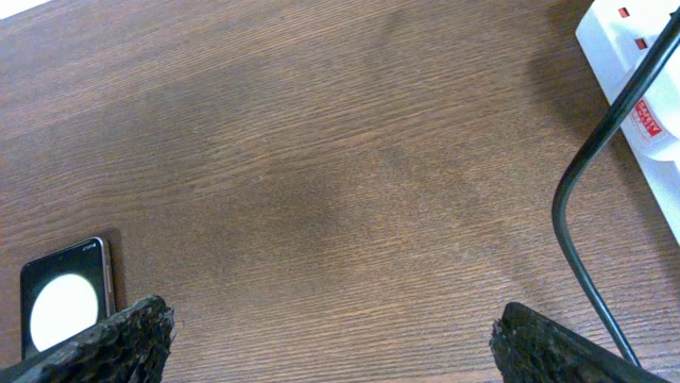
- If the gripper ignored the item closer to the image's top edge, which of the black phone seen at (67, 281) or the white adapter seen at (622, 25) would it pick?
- The black phone.
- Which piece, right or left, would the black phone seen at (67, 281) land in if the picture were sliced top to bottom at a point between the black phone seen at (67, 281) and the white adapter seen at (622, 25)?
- Left.
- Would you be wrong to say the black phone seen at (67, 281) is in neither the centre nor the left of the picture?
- Yes.
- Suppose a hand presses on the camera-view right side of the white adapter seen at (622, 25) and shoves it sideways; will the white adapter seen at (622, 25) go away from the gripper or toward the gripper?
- Toward the gripper.
